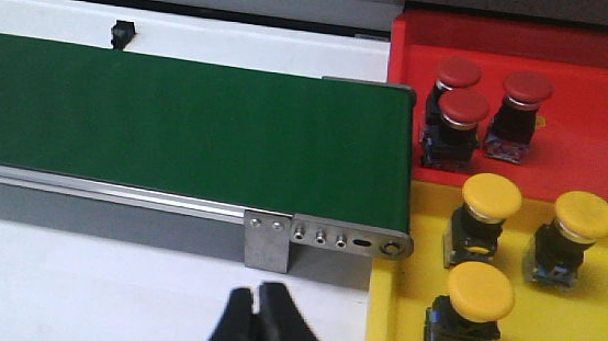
<question>From the red button at (528, 88), which vertical direction in the image leads to the red tray at (567, 159)? Say up or down.</question>
<answer>down</answer>
<question>Is the red button at (528, 88) under 7 cm across?</question>
<answer>yes</answer>
